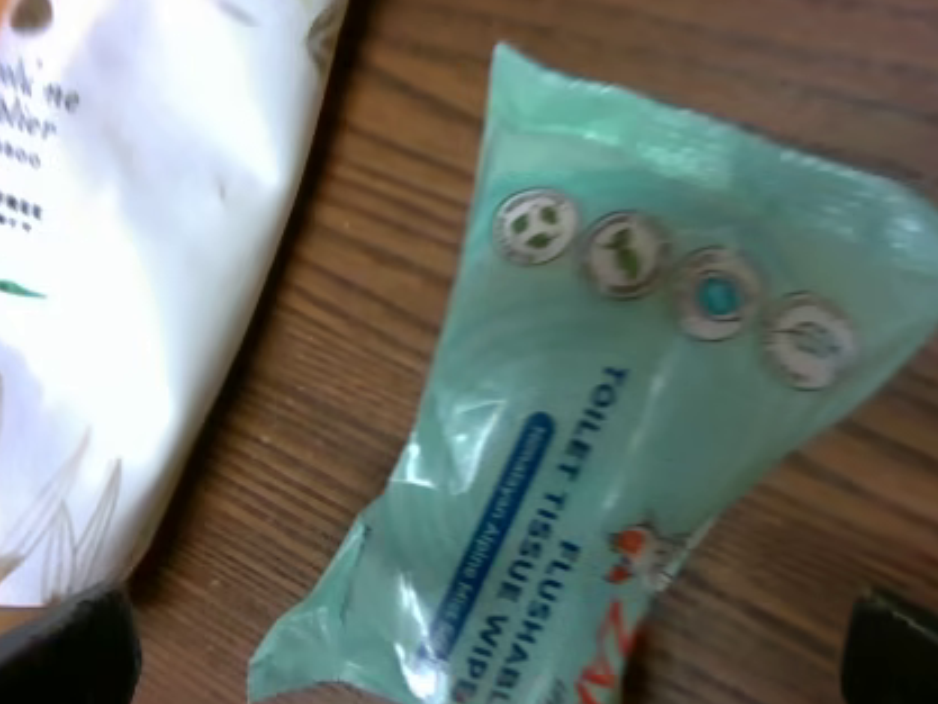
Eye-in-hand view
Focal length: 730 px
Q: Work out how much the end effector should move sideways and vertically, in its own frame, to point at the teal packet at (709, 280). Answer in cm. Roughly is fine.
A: It's 3cm right and 4cm up in the gripper's frame.
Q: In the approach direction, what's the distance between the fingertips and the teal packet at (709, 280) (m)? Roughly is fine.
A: 0.03m or so.
